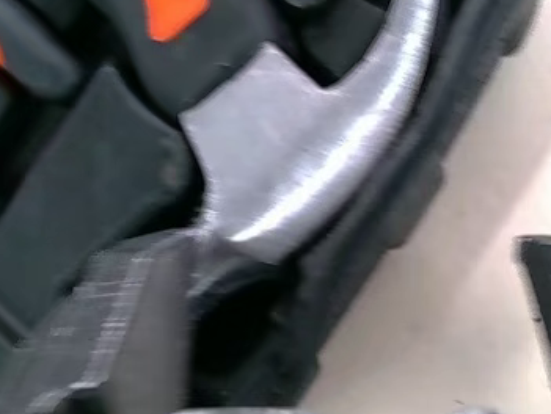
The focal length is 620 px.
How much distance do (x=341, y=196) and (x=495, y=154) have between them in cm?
4.1

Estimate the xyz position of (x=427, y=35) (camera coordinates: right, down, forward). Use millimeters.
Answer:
(26, -30, 106)

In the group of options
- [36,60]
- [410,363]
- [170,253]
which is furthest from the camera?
[36,60]

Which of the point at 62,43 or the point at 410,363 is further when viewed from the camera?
the point at 62,43

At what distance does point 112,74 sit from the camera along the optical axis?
0.442ft

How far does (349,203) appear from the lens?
10.5 cm

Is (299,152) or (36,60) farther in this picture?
(36,60)

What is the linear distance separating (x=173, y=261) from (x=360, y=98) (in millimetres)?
42

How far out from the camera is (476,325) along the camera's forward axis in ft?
0.39

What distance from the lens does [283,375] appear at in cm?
10.8

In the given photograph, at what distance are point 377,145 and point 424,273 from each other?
0.03 meters

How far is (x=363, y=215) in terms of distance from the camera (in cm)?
10.5

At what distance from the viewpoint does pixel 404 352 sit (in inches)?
4.78

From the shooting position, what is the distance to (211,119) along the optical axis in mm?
119

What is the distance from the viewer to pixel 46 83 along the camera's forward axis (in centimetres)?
14.1

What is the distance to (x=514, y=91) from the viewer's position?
127 millimetres

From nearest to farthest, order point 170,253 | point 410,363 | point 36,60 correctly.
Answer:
1. point 170,253
2. point 410,363
3. point 36,60

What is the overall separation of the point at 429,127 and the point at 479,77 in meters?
0.01

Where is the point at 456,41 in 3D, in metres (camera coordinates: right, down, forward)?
(0.031, -0.028, 0.104)

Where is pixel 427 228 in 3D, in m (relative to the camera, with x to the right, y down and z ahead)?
(0.032, 0.004, 0.127)

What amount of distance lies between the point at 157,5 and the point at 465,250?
0.258 ft

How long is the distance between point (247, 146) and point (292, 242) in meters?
0.02

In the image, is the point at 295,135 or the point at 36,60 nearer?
the point at 295,135
